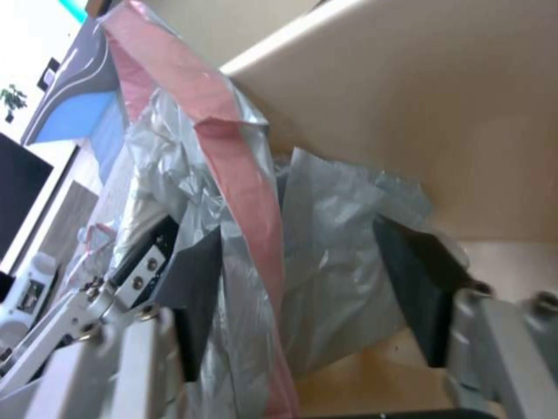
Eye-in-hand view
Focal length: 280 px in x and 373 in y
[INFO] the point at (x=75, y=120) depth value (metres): 4.97
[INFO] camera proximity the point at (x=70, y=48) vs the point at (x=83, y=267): point at (x=83, y=267)
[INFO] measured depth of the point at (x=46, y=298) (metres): 2.06
